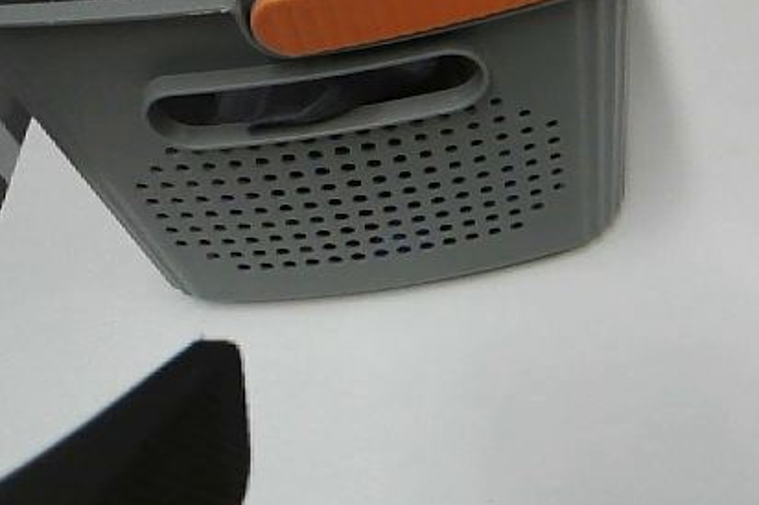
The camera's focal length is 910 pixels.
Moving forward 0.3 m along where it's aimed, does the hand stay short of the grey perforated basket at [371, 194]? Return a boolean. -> false
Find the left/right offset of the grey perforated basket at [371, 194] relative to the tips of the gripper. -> Looks like 0.055 m left.
